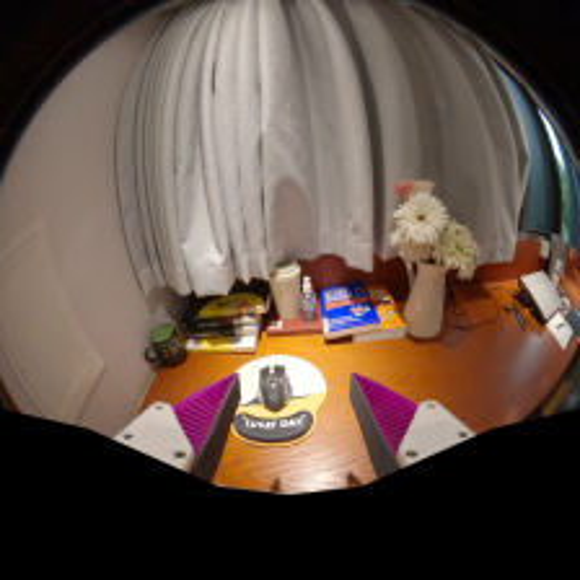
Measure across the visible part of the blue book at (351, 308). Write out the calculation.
Real size ≈ 13.8 cm
Opposite edges: (323, 314), (371, 304)
Size in the image = √((371 − 323)² + (314 − 304)²) = 49 px
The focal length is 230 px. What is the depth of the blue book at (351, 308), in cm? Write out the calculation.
Distance from the camera = focal length × real size ÷ size in the image = 230 × 13.8 ÷ 49 = 64.8 cm
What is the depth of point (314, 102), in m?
0.447
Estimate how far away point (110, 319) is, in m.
0.398
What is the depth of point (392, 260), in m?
0.677
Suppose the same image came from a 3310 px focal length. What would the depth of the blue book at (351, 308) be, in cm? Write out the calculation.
Distance from the camera = focal length × real size ÷ size in the image = 3310 × 13.8 ÷ 49 = 932.2 cm
